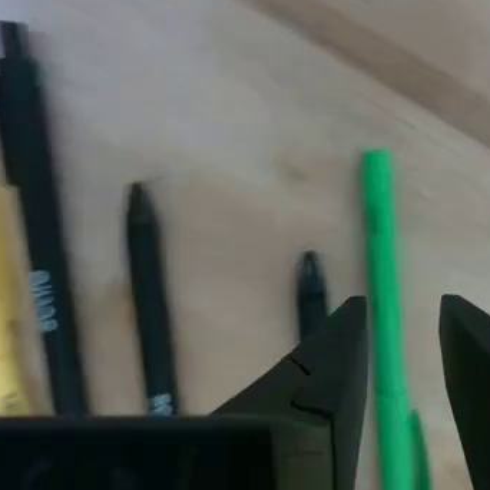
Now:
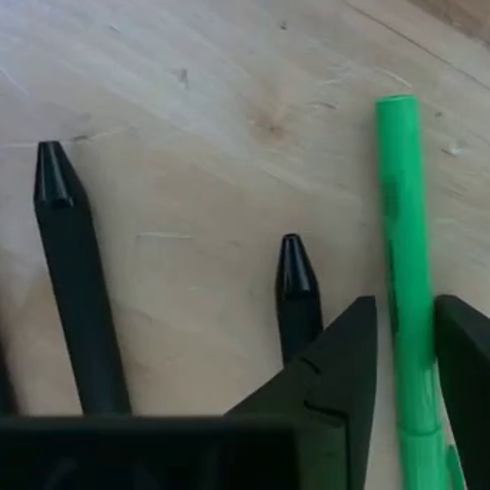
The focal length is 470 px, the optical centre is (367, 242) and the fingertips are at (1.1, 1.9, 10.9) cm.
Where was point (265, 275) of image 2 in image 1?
[287, 280]
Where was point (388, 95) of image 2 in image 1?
[374, 150]
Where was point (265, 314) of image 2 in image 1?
[287, 308]
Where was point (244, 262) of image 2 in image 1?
[270, 271]
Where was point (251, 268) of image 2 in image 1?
[276, 276]
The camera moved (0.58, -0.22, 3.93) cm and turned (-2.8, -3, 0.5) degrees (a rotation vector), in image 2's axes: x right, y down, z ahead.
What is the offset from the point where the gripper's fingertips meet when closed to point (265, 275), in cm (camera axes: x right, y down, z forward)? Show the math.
Same point in image 1: (287, 280)
Lens distortion: small
With the camera's turn undone = (287, 280) rotated by (2.8, 3, -0.5) degrees = (313, 257)
Parallax in x = 313 - 265 = 48 px
Pixels from centre = 313 - 367 = -54 px
Depth = (focal length · move right - pixels from centre · move ahead) / parallax = (470 · 0.58 - (-54) · 3.93) / 48 = (272.6 - (-212.22)) / 48 = 484.82 / 48 = 10.1 cm
Right of the camera = (x - centre x) · depth / focal length = (265 - 367) · 10.1 / 470 = -2.2 cm
Down from the camera = (y - centre y) · depth / focal length = (275 - 242) · 10.1 / 470 = 0.7 cm
From the fingertips = (right, down, depth) - fingertips = (-2.2, 0.7, 10.1) - (1.1, 1.9, 10.9) = (-3.3, -1.2, -0.8) cm
If I closed now, would that point be between the fingertips? maybe
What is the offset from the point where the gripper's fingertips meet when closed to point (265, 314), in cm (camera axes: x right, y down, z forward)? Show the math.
Same point in image 1: (287, 308)
Lens distortion: small
With the camera's turn undone = (287, 308) rotated by (2.8, 3, -0.5) degrees = (313, 285)
Parallax in x = 313 - 265 = 48 px
Pixels from centre = 313 - 367 = -54 px
Depth = (focal length · move right - pixels from centre · move ahead) / parallax = (470 · 0.58 - (-54) · 3.93) / 48 = (272.6 - (-212.22)) / 48 = 484.82 / 48 = 10.1 cm
Right of the camera = (x - centre x) · depth / focal length = (265 - 367) · 10.1 / 470 = -2.2 cm
Down from the camera = (y - centre y) · depth / focal length = (314 - 242) · 10.1 / 470 = 1.5 cm
From the fingertips = (right, down, depth) - fingertips = (-2.2, 1.5, 10.1) - (1.1, 1.9, 10.9) = (-3.3, -0.4, -0.8) cm
If I closed now, would that point be between the fingertips? maybe
